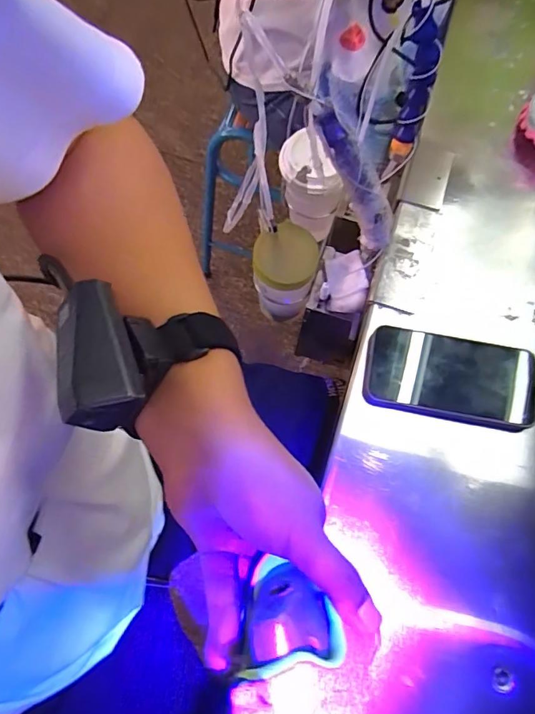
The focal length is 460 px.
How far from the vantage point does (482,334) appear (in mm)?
451

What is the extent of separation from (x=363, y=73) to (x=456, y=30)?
0.222 meters

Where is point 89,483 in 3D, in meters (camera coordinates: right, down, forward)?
(-0.136, 0.098, 0.361)

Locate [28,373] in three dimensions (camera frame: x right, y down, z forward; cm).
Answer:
(-12.7, 0.9, 25.3)

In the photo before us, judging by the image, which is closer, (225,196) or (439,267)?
(439,267)

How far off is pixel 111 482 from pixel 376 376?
0.822 ft

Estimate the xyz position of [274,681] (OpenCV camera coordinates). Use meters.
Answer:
(0.003, 0.127, 0.177)

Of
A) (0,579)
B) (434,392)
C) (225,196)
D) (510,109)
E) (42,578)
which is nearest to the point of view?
(0,579)

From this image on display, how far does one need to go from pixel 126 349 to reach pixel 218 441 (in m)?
0.064

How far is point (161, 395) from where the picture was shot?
0.787ft

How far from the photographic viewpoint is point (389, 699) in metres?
0.508

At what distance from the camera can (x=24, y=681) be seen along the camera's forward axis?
342mm

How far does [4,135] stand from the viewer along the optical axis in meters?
0.213

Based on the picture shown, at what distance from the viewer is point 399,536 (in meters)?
0.579

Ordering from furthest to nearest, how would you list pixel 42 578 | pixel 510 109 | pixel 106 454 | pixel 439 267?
pixel 510 109
pixel 439 267
pixel 106 454
pixel 42 578

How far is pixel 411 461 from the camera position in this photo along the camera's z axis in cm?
57.6

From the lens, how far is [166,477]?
0.247 metres

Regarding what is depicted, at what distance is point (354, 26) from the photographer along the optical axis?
0.599 meters

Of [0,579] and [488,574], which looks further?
[488,574]

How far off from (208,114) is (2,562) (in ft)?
5.739

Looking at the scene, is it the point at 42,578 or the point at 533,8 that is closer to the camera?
the point at 42,578

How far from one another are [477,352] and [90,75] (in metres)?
0.387
